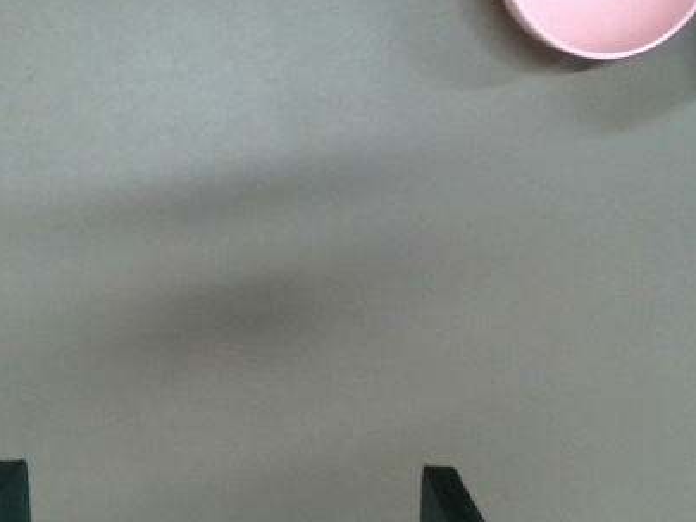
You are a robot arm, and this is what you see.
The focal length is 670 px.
Say whether the surface at x=543, y=171 is located less than 800 mm from the camera that shot this. Reply YES or NO. YES
Which is closest to the camera between the surface at x=686, y=514 and the surface at x=150, y=54? the surface at x=150, y=54
Compute the depth of the surface at x=653, y=393 in camera coordinates. 530 mm
the surface at x=686, y=316 further than 1000 mm from cam
Reply YES or NO. NO
How far apart, point to point, are the surface at x=683, y=500 and the surface at x=686, y=316? 149 mm
